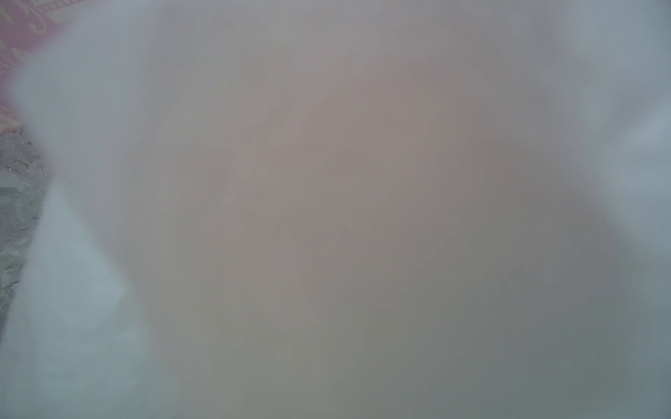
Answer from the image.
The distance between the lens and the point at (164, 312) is 6.3 in.
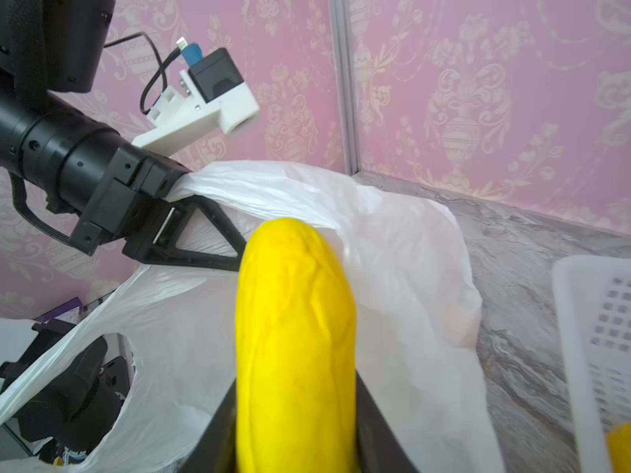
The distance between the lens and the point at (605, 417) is 10.8 in.
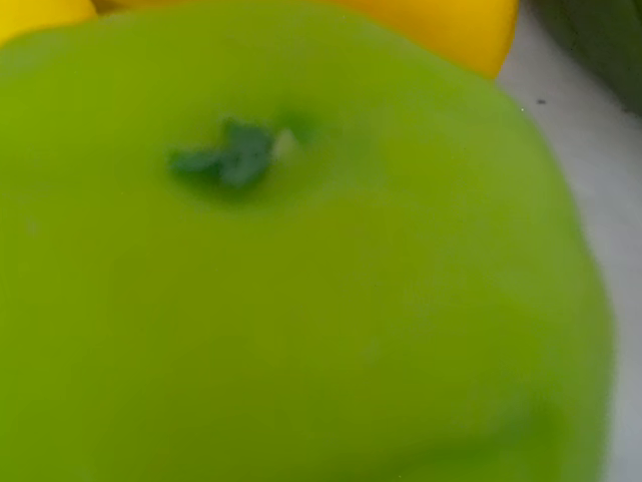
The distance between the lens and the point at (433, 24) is 4.6 in.
